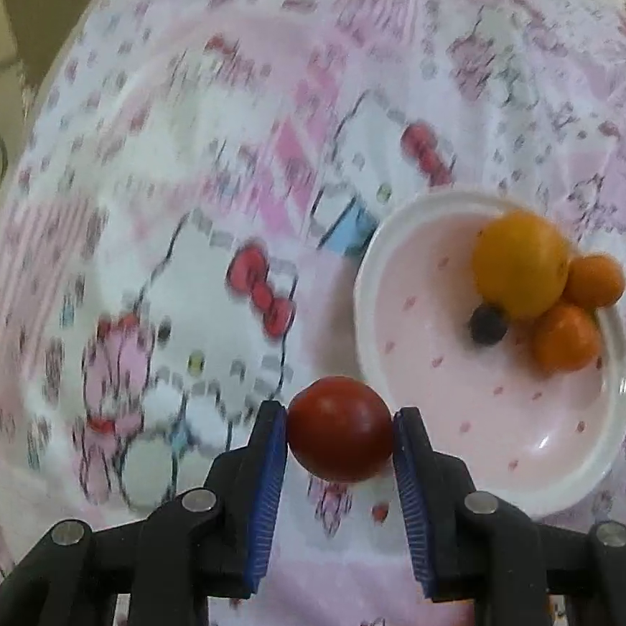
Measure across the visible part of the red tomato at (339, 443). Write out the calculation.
Real span ~ 3.1 cm
Edges: (339, 376), (339, 482)
Span in pixels = 482 - 376 = 106 px
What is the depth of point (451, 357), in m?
0.24
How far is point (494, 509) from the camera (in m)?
0.08
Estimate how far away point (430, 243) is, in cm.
25.7
